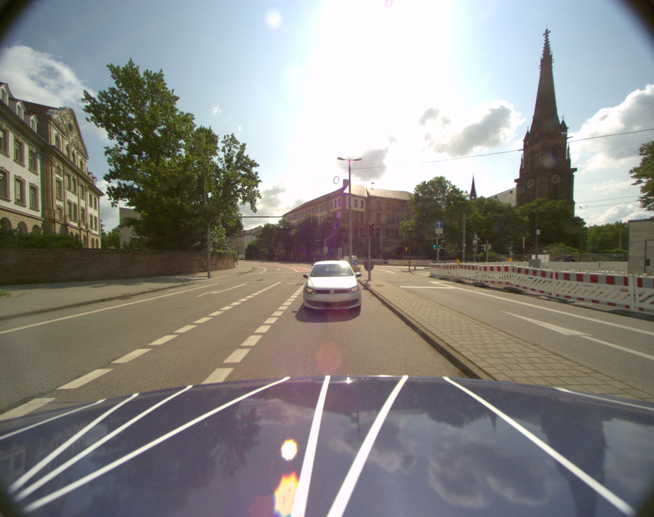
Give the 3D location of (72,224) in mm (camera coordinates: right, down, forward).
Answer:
(-37021, -5236, 33283)

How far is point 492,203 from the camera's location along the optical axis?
177 feet

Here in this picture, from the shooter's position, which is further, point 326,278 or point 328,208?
point 328,208

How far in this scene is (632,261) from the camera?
28.6 feet

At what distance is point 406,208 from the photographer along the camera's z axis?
74239 mm

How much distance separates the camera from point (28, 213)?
2532 cm

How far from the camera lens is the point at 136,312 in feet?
25.2

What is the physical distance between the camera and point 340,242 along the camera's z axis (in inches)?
2234

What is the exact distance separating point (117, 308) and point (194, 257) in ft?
53.9

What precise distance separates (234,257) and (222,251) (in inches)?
232

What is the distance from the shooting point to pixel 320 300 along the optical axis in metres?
6.14

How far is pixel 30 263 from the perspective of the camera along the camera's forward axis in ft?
44.8

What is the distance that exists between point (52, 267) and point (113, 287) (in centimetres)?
496

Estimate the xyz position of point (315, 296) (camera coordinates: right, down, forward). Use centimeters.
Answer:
(-35, 95, 609)

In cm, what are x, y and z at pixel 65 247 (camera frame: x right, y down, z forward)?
(-1725, -87, 1509)

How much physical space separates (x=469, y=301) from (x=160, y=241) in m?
23.0

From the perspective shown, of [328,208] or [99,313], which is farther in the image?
[328,208]

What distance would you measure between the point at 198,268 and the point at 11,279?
476 inches

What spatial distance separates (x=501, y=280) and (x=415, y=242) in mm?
48914

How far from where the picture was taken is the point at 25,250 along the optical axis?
1353 cm

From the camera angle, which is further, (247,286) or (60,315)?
(247,286)

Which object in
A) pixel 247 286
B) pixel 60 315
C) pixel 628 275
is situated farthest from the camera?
pixel 247 286

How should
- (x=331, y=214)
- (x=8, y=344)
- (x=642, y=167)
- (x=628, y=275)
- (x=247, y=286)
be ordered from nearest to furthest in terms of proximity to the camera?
(x=8, y=344), (x=628, y=275), (x=247, y=286), (x=642, y=167), (x=331, y=214)
